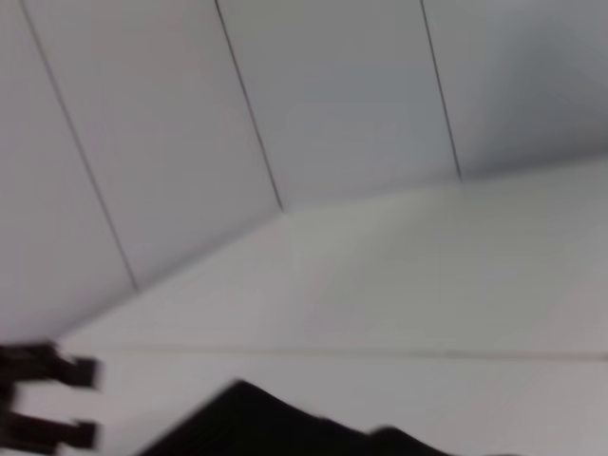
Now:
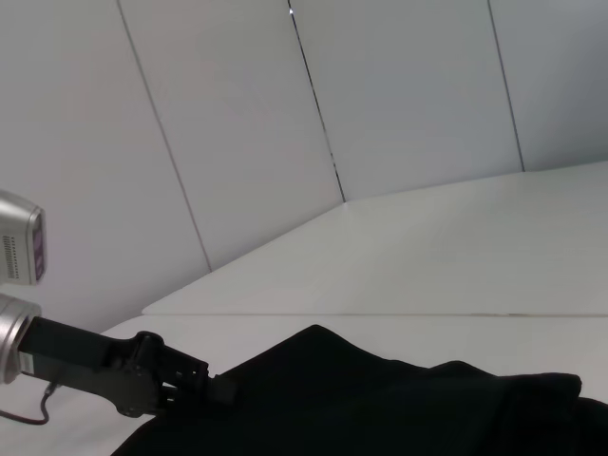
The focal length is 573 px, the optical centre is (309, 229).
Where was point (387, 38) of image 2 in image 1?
[320, 42]
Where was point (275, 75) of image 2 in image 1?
[205, 79]
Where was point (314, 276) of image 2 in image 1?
[246, 299]
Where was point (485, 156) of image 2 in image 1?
[423, 164]
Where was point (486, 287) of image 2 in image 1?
[423, 314]
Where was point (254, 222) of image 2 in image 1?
[184, 236]
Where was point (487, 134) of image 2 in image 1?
[424, 142]
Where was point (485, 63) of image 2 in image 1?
[420, 69]
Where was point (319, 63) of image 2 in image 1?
[251, 67]
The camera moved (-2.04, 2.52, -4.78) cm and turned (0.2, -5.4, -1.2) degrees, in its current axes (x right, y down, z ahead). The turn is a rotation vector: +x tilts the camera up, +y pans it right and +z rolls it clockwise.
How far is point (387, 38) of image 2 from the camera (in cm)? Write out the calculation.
Same point in image 1: (320, 42)
Lens distortion: small
With the camera's turn undone = (320, 42) rotated by (-0.2, 5.4, 1.2) degrees = (378, 44)
Shift in x = 378 − 387 = -9 px, too small to triangulate
Depth ≈ 107.2 cm
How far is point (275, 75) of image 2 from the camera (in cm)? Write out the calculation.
Same point in image 1: (205, 79)
Lens distortion: small
With the camera's turn undone = (205, 79) rotated by (-0.2, 5.4, 1.2) degrees = (263, 81)
Shift in x = 263 − 275 = -12 px
Pixels from centre = 263 − 309 = -46 px
Depth = (focal length × move right − pixels from centre × move ahead) ÷ shift = (573 × (-2.04) − (-46) × (-4.78)) ÷ (-12) = (-1168.92 − 219.88) ÷ (-12) = -1388.8 ÷ (-12) = 115.7 cm
